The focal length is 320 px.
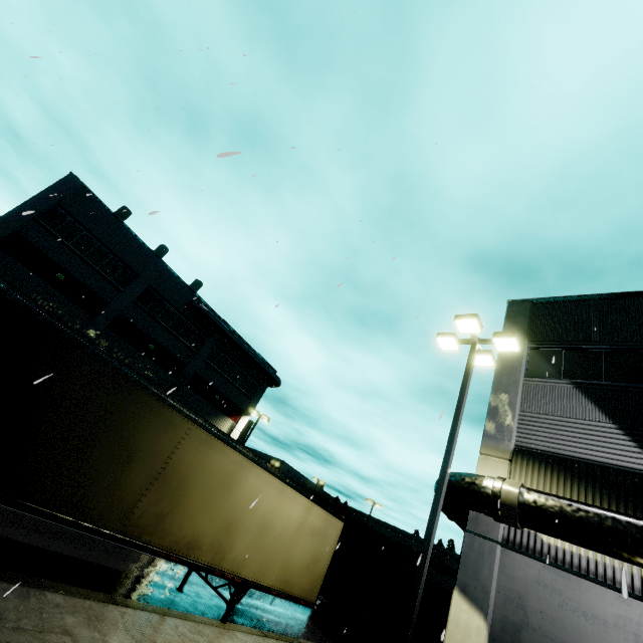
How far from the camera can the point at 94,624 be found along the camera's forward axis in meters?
5.57

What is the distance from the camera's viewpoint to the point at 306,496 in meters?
10.6

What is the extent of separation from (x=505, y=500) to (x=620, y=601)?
297cm

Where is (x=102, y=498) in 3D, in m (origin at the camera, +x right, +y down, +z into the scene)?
(-4.37, 3.54, 6.43)

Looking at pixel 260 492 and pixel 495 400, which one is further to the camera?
pixel 495 400

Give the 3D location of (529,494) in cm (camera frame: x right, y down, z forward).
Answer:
(567, 471, 874)

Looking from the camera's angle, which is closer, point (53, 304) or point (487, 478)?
point (487, 478)

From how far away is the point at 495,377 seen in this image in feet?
42.4

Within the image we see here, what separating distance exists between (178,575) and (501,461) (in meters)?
11.7

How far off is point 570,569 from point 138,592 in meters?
11.2

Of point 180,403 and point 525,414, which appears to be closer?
point 180,403

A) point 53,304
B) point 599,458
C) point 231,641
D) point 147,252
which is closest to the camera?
point 231,641

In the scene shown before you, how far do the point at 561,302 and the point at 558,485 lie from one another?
7.74 meters

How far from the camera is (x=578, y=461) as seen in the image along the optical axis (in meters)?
9.91

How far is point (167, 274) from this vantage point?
2820cm

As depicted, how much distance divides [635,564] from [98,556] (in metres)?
13.6

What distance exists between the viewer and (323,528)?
36.4ft

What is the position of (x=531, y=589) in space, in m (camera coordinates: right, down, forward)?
(5.64, 7.17, 8.61)

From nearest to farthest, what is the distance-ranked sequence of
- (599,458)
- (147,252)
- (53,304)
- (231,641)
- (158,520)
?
(158,520), (231,641), (599,458), (53,304), (147,252)

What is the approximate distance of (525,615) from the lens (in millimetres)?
8352

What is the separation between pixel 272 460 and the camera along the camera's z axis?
195ft

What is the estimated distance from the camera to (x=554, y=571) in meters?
8.62

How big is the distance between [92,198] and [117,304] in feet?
26.8
